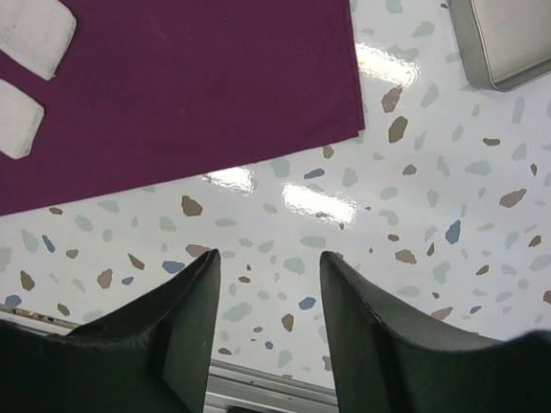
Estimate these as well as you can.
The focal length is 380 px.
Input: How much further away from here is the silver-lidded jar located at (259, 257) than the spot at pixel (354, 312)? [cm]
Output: silver-lidded jar not found
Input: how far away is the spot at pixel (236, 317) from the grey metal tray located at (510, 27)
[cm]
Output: 30.9
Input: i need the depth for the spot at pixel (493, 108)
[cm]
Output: 28.2
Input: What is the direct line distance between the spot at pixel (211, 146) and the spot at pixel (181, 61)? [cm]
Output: 6.1
